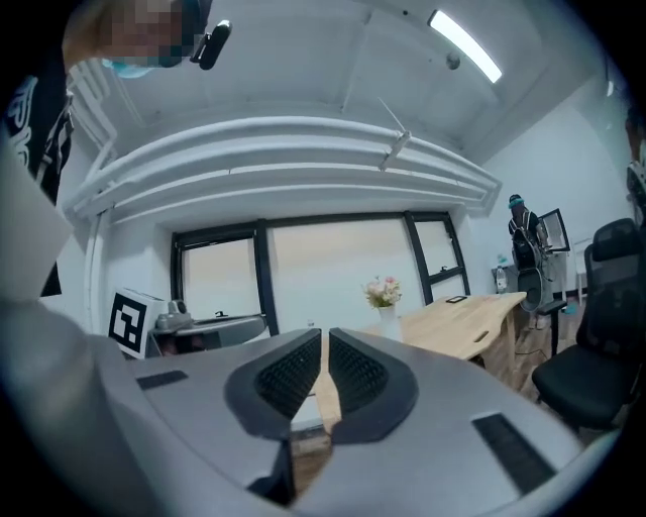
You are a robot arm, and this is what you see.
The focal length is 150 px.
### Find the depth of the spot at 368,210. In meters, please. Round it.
Approximately 1.56 meters

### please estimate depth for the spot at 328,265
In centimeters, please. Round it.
Approximately 145 centimeters

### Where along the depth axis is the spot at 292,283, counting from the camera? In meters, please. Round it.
Approximately 1.35 meters

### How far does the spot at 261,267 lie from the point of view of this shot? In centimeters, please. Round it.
Approximately 122 centimeters

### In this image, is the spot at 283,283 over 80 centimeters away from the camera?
Yes

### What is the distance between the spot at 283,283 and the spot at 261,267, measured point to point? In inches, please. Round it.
Approximately 10 inches

